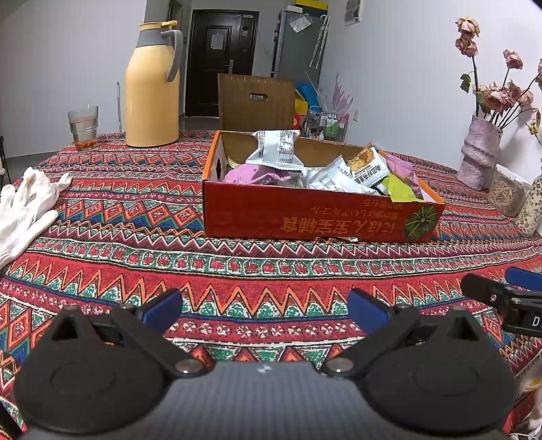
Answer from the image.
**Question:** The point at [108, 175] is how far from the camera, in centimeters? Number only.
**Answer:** 40.3

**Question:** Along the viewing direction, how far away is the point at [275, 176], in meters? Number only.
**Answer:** 0.286

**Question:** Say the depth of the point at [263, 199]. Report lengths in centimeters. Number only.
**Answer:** 27.1

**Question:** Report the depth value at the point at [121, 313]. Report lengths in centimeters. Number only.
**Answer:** 8.2

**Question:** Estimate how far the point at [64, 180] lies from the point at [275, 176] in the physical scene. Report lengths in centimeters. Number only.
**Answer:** 38.2

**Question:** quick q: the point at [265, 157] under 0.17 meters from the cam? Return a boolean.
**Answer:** False

